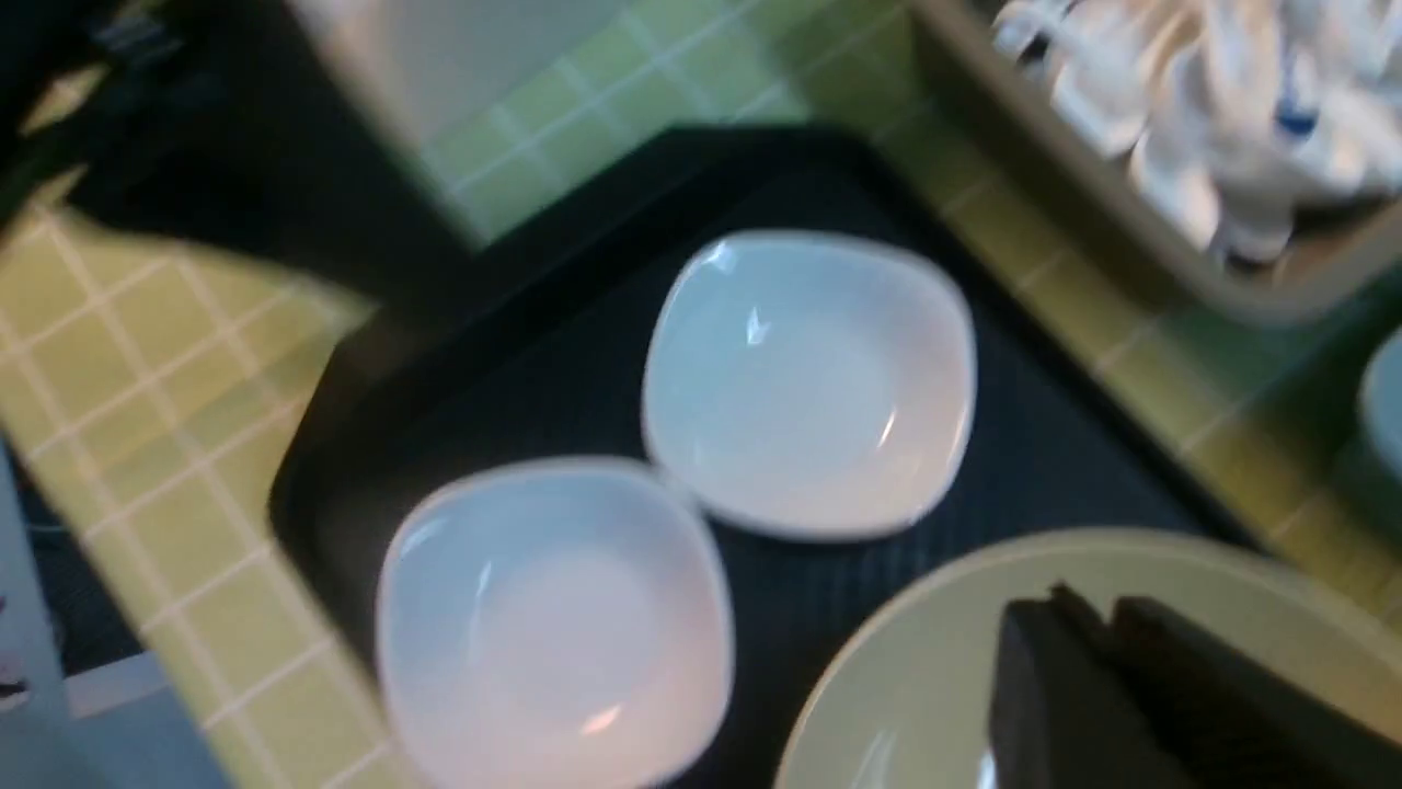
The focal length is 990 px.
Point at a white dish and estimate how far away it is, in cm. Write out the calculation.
Position in the image: (811, 354)
Endpoints: (646, 364), (973, 407)
Span in pixels = sqrt((973 - 646)^2 + (407 - 364)^2) = 330 px
Physical span ≈ 13.2 cm
Depth = focal length * physical span / span in pixels = 990 * 13.2 / 330 = 39.6 cm
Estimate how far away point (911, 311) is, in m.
0.408
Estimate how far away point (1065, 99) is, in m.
0.397
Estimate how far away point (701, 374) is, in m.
0.415
